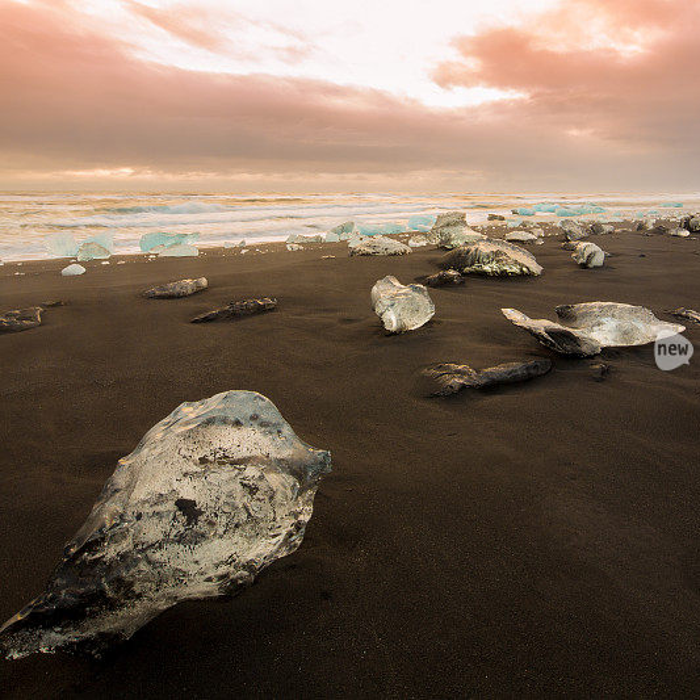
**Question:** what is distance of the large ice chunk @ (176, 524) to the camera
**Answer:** 97.0 cm

